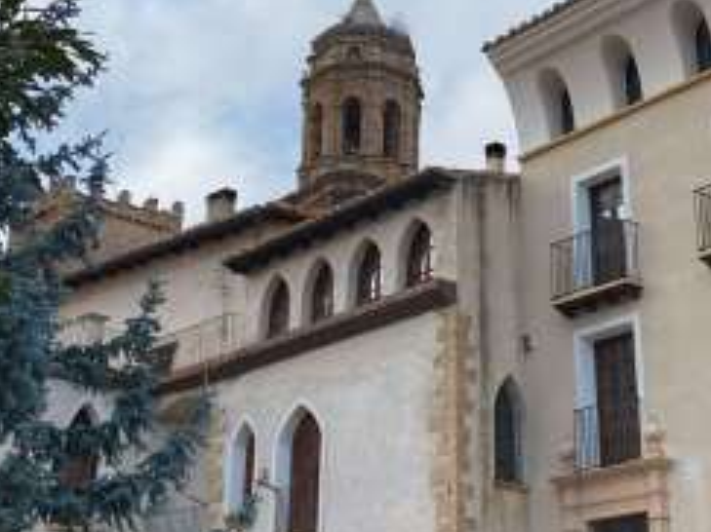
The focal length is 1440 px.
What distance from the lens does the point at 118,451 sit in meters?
14.0

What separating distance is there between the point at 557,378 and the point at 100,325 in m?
11.5

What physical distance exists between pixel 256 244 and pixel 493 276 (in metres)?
7.13

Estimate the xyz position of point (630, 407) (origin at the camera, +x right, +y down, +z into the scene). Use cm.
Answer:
(399, 205, 2092)

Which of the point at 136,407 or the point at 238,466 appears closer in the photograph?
the point at 136,407

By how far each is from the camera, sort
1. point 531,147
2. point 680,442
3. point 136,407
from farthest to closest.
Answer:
1. point 531,147
2. point 680,442
3. point 136,407

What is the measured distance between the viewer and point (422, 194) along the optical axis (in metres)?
23.7

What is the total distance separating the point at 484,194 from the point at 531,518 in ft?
16.9

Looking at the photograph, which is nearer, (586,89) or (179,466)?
(179,466)

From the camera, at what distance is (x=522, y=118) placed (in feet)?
78.2

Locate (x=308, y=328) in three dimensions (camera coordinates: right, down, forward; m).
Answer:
(-0.77, 1.04, 24.41)

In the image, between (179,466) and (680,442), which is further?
(680,442)

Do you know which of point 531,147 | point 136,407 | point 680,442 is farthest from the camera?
point 531,147

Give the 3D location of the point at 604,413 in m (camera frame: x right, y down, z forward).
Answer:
(3.66, 2.17, 21.27)

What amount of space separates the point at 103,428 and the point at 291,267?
41.6 ft

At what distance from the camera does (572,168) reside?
22.7 meters

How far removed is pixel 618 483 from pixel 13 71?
53.5ft

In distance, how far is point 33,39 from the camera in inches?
207

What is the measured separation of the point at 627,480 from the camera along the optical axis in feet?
66.3

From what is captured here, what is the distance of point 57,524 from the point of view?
1345cm

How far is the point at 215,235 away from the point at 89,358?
605 inches

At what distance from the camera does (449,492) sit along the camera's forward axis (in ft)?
69.5

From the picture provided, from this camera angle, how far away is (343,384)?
23.8m
